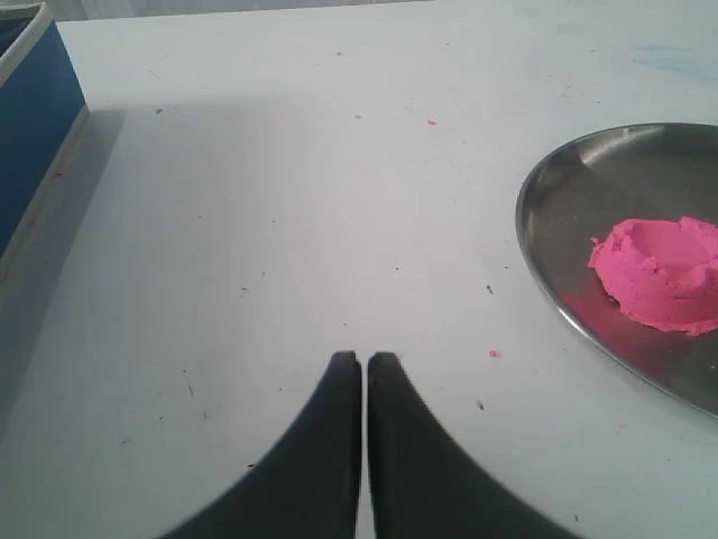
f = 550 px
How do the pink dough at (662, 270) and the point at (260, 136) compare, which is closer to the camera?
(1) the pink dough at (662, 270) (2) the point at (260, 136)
(1)
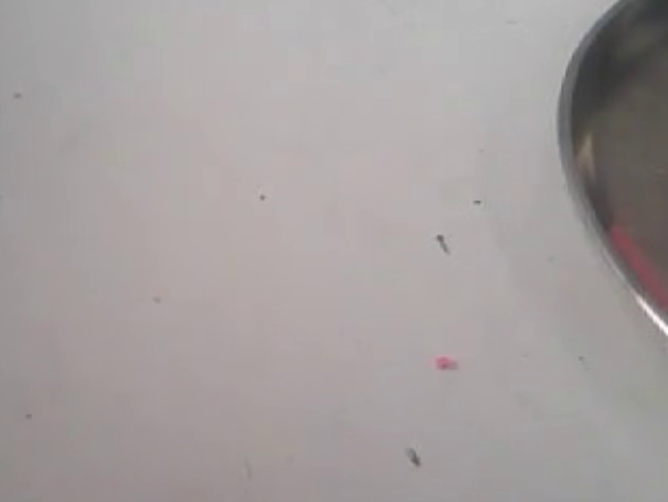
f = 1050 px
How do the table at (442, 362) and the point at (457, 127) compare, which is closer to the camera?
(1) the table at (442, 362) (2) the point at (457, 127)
(1)
